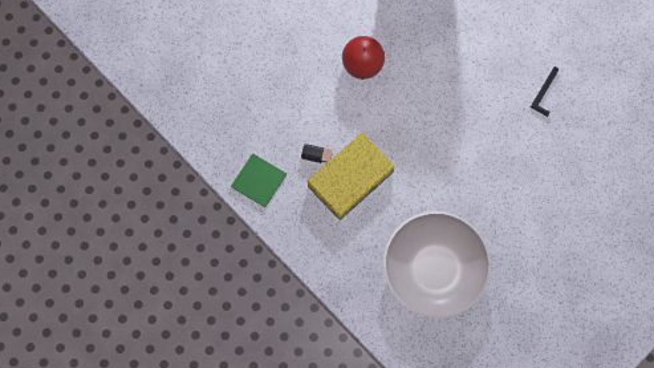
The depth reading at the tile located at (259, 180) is 1.32 m.
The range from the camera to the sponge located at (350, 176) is 1.30 m.
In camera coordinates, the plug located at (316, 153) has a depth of 1.32 m.
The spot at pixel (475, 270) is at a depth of 1.28 m.
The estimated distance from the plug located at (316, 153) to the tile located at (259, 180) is 0.09 m.
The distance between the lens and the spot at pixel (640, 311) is 1.28 m.
